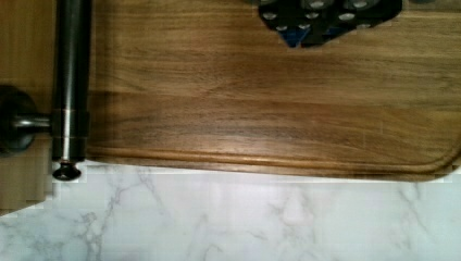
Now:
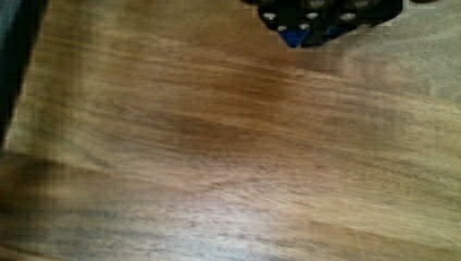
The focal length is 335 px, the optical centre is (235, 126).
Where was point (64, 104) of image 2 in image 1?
[108, 55]
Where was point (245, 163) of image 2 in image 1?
[227, 74]
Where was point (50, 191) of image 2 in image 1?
[112, 110]
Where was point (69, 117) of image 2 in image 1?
[113, 63]
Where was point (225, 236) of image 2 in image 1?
[221, 120]
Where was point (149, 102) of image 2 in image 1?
[160, 45]
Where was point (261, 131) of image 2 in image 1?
[234, 51]
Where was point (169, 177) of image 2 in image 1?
[181, 90]
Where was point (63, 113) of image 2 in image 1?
[109, 61]
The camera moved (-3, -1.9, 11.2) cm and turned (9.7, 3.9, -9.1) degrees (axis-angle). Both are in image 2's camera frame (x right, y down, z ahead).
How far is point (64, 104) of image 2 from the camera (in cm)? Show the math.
In image 1: (108, 55)
Lens distortion: small
Corrected for the turn = (108, 55) rotated by (-9.7, -3.9, 9.1) degrees = (94, 91)
Shift in x = 94 - 64 = 30 px
Pixels from centre = 94 - 235 = -141 px
Depth = (focal length * move right - pixels from centre * move ahead) / shift = (335 * (-3) - (-141) * 11.2) / 30 = (-1005 - (-1579.2)) / 30 = 574.2 / 30 = 19.1 cm
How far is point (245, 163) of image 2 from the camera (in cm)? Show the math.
In image 1: (227, 74)
Lens distortion: small
Corrected for the turn = (227, 74) rotated by (-9.7, -3.9, 9.1) degrees = (208, 128)
Shift in x = 208 - 245 = -37 px
Pixels from centre = 208 - 235 = -27 px
Depth = (focal length * move right - pixels from centre * move ahead) / shift = (335 * (-3) - (-27) * 11.2) / (-37) = (-1005 - (-302.4)) / (-37) = -702.6 / (-37) = 19.0 cm
